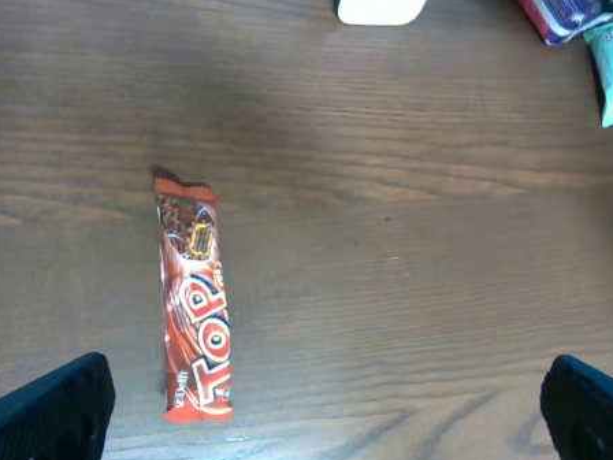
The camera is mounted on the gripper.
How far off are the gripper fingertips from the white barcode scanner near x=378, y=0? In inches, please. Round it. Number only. 16
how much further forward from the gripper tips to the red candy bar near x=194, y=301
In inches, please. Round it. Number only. 8
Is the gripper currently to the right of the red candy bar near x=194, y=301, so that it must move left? yes
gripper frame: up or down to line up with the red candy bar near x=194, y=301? down
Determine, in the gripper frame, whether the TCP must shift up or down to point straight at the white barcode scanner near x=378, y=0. up
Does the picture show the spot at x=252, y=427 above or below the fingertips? below
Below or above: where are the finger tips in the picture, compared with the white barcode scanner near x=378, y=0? below
